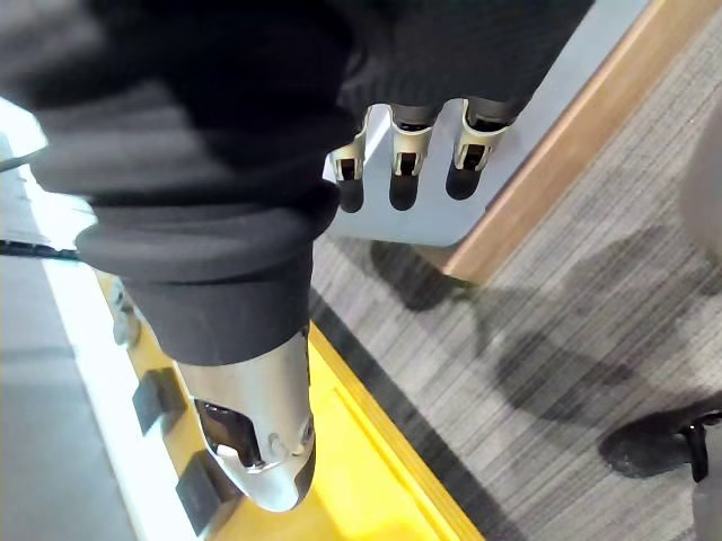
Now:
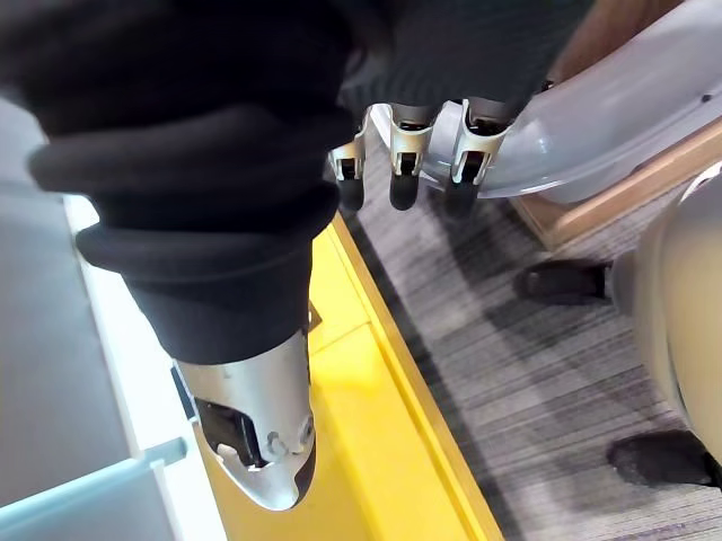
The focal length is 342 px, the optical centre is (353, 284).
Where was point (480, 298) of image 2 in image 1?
[441, 342]
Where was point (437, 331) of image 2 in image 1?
[415, 384]
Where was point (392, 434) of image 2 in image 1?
[377, 493]
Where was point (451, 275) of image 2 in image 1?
[412, 327]
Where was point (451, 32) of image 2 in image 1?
on the gripper
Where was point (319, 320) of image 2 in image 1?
hidden
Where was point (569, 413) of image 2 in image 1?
[555, 429]
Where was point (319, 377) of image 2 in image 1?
hidden
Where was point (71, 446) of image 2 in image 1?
out of view
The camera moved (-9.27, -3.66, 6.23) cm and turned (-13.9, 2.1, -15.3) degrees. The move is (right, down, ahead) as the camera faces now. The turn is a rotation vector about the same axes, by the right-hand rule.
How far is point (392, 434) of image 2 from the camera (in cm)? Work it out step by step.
Match in image 1: (377, 493)
Lens distortion: small
Corrected for the turn = (377, 493) rotated by (13.9, -2.1, 15.3) degrees = (323, 390)
Shift in x = 323 − 392 = -69 px
Pixels from centre = 323 − 353 = -30 px
Depth = (focal length × move right − pixels from centre × move ahead) / shift = (342 × (-9.27) − (-30) × 6.23) / (-69) = (-3170.34 − (-186.9)) / (-69) = -2983.44 / (-69) = 43.2 cm
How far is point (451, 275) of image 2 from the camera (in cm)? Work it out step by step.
Match in image 1: (412, 327)
Lens distortion: small
Corrected for the turn = (412, 327) rotated by (13.9, -2.1, 15.3) degrees = (397, 257)
Shift in x = 397 − 451 = -54 px
Pixels from centre = 397 − 353 = 44 px
Depth = (focal length × move right − pixels from centre × move ahead) / shift = (342 × (-9.27) − 44 × 6.23) / (-54) = (-3170.34 − 274.12) / (-54) = -3444.46 / (-54) = 63.8 cm
